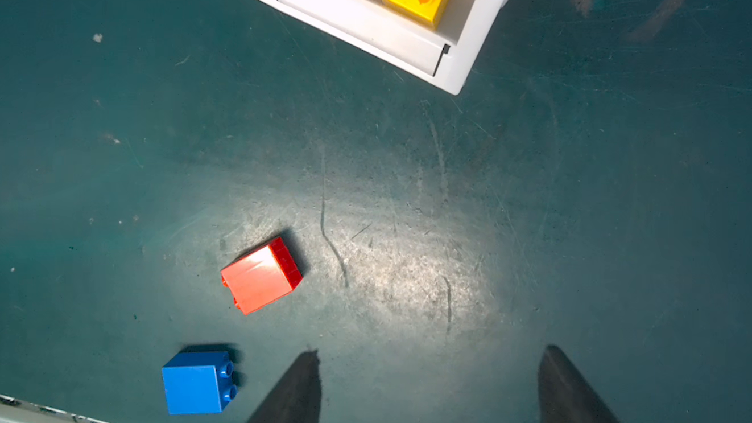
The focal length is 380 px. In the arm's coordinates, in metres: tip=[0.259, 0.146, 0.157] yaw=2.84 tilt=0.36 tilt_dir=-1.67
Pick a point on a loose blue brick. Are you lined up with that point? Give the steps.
Loose blue brick: at (195, 382)
Going straight down, the gripper lands at: (436, 226)
Gap right in the image ~ -0.157 m
Gap up in the image ~ -0.100 m
Image right, in the arm's axes = (cos(yaw), sin(yaw)) = (cos(2.84), sin(2.84)) = (-0.955, 0.297)
Image up, in the arm's axes = (-sin(yaw), cos(yaw)) = (-0.297, -0.955)
Move = gap right * image right + gap up * image up = -0.157 * (-0.955, 0.297) + (-0.100) * (-0.297, -0.955) = (0.180, 0.049) m
Target = tip + move = (0.259, 0.146) + (0.180, 0.049) = (0.439, 0.195) m
Length of the move = sqrt(0.180**2 + 0.049**2) = 0.187 m
Lined up (within 0.02 m)? 0.187 >= 0.02, so no
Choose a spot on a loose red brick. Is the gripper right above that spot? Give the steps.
Loose red brick: at (260, 276)
Going straight down, the gripper lands at: (436, 226)
Gap right in the image ~ -0.110 m
Gap up in the image ~ -0.031 m
Image right, in the arm's axes = (cos(yaw), sin(yaw)) = (cos(2.84), sin(2.84)) = (-0.955, 0.297)
Image up, in the arm's axes = (-sin(yaw), cos(yaw)) = (-0.297, -0.955)
Move = gap right * image right + gap up * image up = -0.110 * (-0.955, 0.297) + (-0.031) * (-0.297, -0.955) = (0.114, -0.003) m
Target = tip + move = (0.259, 0.146) + (0.114, -0.003) = (0.373, 0.143) m
Length of the move = sqrt(0.114**2 + (-0.003)**2) = 0.114 m
Lined up (within 0.02 m)? 0.114 >= 0.02, so no
